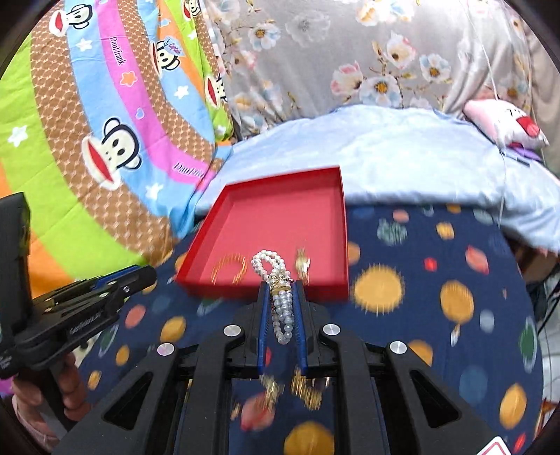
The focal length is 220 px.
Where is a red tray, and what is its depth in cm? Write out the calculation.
Location: (284, 214)
Opposite edges: (194, 238), (346, 233)
Size in the image = sqrt((346 - 194)^2 + (238 - 233)^2) = 152 px
Physical size ≈ 25.0 cm
Distance = focal length * physical size / size in the image = 220 * 25.0 / 152 = 36.2 cm
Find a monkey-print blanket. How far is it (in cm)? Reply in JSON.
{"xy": [115, 124], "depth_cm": 43.2}
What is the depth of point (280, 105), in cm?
102.7
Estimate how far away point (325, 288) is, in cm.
22.9
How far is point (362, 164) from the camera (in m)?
0.477
